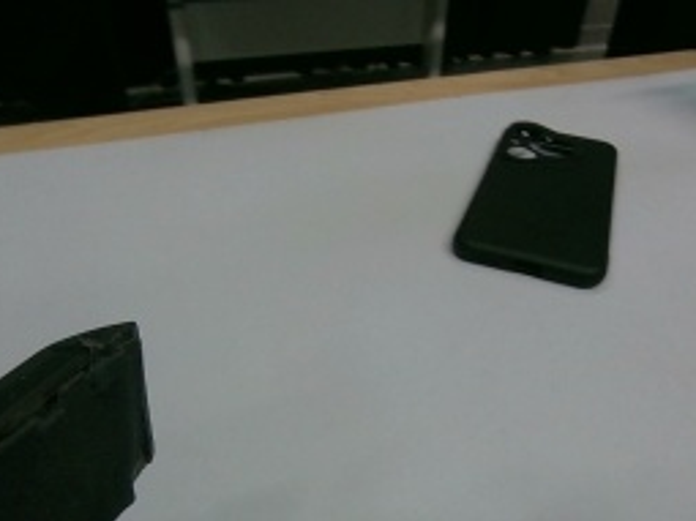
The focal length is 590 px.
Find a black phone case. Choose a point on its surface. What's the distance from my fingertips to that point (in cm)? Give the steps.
Where the fingertips would meet: at (435, 367), depth ~ 11.4 cm
Black phone case: at (536, 225), depth ~ 31.1 cm
Ahead = object depth - fingertip depth = 31.1 - 11.4 = 19.7 cm
Right of the fingertips ~ 7.0 cm
Down from the fingertips ~ -6.1 cm
Distance = sqrt(ahead**2 + right**2 + down**2) = sqrt(19.7**2 + 7.0**2 + (-6.1)**2) = 21.8 cm
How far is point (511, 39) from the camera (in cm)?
245.2
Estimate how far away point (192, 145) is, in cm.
38.0
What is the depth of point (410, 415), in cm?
22.2
